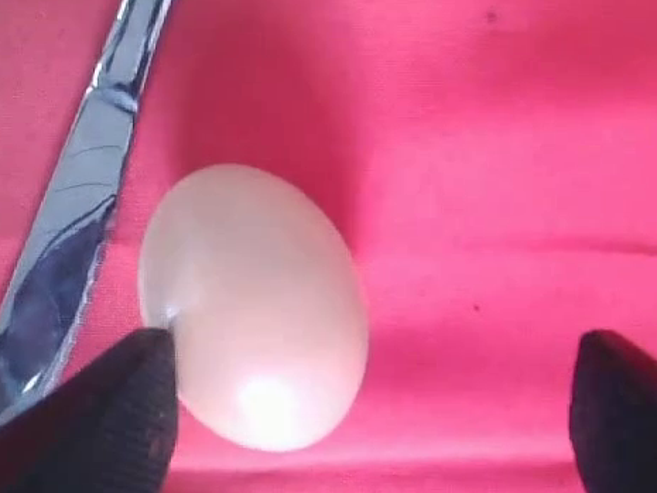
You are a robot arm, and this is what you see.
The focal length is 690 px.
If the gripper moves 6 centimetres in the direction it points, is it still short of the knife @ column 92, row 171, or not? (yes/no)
No.
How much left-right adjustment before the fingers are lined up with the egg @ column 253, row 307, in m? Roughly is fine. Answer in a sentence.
The sideways correction needed to align the end effector with the egg @ column 253, row 307 is 0.02 metres left.
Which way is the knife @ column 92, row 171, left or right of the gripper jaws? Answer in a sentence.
Relative to the gripper, the knife @ column 92, row 171 is on the left.
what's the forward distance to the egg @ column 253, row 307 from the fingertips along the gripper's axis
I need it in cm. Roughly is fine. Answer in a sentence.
The remaining forward travel before the fingers are even with the egg @ column 253, row 307 is 1 centimetre.
